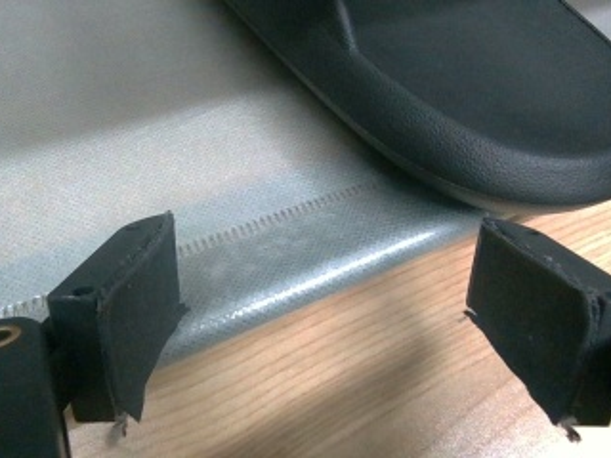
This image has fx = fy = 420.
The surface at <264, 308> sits 4 inches from the camera.
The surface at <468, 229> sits 5 inches from the camera.
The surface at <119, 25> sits 7 inches from the camera.
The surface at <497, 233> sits 3 inches from the camera.
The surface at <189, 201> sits 5 inches from the camera.
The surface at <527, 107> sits 4 inches from the camera.
